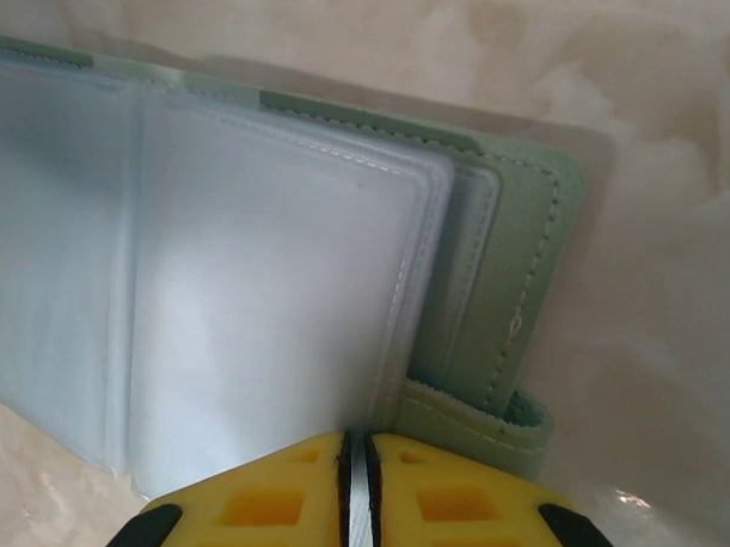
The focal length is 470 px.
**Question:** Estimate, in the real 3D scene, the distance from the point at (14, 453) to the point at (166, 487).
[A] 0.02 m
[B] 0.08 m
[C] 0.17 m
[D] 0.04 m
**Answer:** B

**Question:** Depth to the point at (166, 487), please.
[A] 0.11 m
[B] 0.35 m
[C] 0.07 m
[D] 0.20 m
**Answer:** A

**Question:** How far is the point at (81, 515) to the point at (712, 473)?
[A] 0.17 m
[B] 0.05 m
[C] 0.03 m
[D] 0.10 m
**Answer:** A

